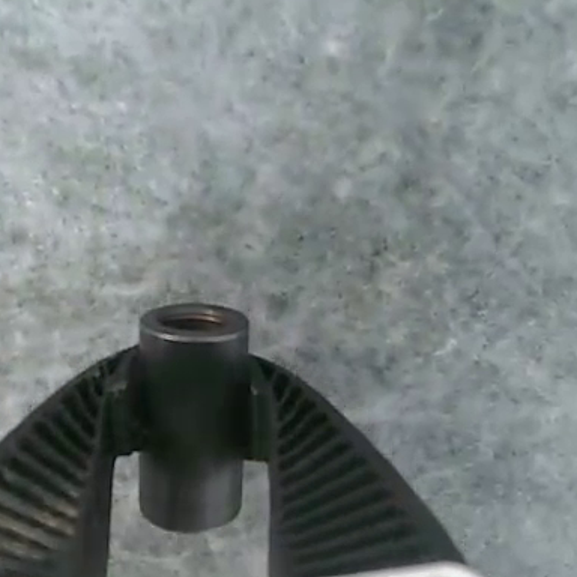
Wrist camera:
Teleop here, how wide is the dark sleeve at (193, 412) so I can set the jaws (centimeters)?
Around 2.0 cm, I'd say.
What distance is the dark sleeve at (193, 412) from the camera at (centimeters)?
Approximately 11.4 cm.
Please tell me how long the dark sleeve at (193, 412) is. In centimeters, please.
About 4.0 cm, I think.
